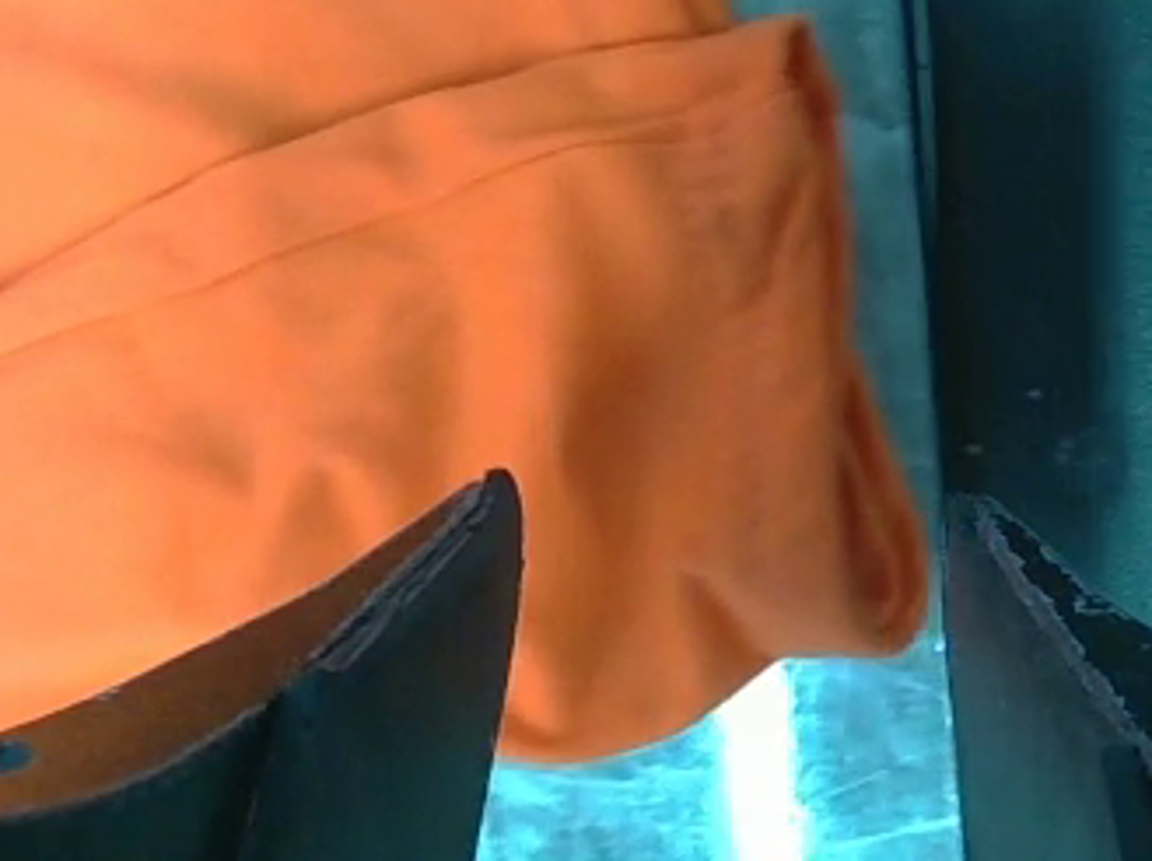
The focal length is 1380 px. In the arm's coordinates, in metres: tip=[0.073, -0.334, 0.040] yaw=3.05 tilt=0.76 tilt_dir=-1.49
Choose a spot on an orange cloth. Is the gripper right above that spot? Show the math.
Orange cloth: pixel (232, 131)
Spot straight below the gripper: (767, 477)
Offset right in the image ≈ -0.074 m
Offset up in the image ≈ 0.042 m
Image right, in the arm's axes = (cos(yaw), sin(yaw)) = (cos(3.05), sin(3.05)) = (-0.996, 0.091)
Image up, in the arm's axes = (-sin(yaw), cos(yaw)) = (-0.091, -0.996)
Move = offset right × image right + offset up × image up = -0.074 × (-0.996, 0.091) + 0.042 × (-0.091, -0.996) = (0.070, -0.049) m
New position = tip + move = (0.073, -0.334) + (0.070, -0.049) = (0.143, -0.383) m
Length of the move = √(0.070² + (-0.049)²) = 0.085 m
Lined up (within 0.02 m)? 0.085 ≥ 0.02, so no
